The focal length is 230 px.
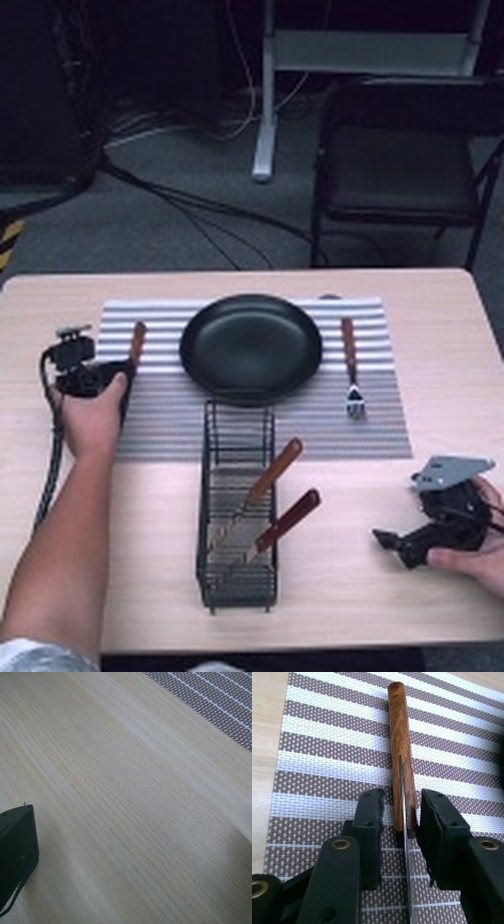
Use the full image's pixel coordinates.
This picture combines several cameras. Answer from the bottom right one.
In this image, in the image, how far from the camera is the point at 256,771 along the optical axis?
0.102 m

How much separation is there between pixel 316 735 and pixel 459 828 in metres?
0.088

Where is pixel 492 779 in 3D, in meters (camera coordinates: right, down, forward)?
(0.083, -0.013, 0.165)

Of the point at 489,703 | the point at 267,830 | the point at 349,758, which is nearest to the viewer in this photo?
the point at 267,830

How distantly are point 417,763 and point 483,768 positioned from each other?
56 mm

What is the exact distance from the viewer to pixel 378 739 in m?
0.138

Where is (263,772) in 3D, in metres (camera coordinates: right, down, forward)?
(-0.051, -0.011, 0.103)

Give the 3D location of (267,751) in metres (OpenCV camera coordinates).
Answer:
(-0.052, -0.022, 0.108)

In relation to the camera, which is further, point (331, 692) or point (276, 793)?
point (331, 692)

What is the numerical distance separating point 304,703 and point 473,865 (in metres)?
0.118

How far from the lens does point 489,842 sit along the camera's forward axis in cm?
7.0

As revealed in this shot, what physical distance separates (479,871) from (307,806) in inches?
2.92

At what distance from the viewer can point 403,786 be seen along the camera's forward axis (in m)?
0.100

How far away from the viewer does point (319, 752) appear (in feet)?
0.389

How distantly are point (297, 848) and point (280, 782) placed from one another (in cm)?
3.1

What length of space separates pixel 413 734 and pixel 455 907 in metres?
0.105

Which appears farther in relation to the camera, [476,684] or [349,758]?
[476,684]

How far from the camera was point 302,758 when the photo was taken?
0.372 ft

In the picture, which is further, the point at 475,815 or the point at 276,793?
the point at 475,815

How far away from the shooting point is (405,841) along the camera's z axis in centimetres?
9.6

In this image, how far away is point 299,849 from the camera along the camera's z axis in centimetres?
9.5

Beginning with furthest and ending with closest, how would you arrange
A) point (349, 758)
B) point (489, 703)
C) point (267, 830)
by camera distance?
point (489, 703) → point (349, 758) → point (267, 830)

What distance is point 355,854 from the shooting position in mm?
64
